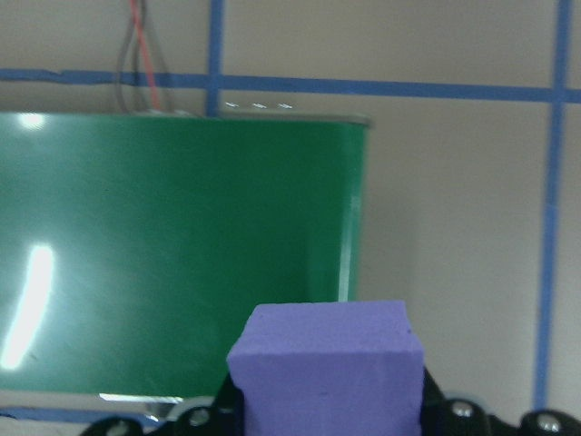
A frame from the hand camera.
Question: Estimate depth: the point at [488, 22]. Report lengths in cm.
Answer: 28.0 centimeters from the camera.

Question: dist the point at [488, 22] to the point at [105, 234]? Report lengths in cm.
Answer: Best guess: 27.5 centimeters.

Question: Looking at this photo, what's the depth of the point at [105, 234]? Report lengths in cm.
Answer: Roughly 22.0 centimeters from the viewpoint.

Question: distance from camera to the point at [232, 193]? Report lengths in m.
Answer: Its depth is about 0.219 meters.

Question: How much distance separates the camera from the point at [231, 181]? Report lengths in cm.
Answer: About 21.9 centimeters.

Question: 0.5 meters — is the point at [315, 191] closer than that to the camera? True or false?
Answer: True

